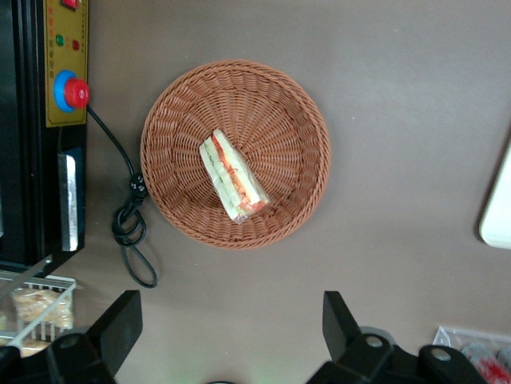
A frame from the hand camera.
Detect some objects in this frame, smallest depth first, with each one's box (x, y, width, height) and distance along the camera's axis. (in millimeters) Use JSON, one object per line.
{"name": "black machine", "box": [0, 0, 89, 275], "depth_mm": 394}
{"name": "wrapped sandwich", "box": [200, 130, 69, 94], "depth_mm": 426}
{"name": "brown wicker basket", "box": [141, 60, 190, 189], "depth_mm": 501}
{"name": "packaged bread", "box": [11, 288, 62, 41], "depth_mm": 577}
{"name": "white wire basket", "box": [0, 271, 77, 78], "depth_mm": 606}

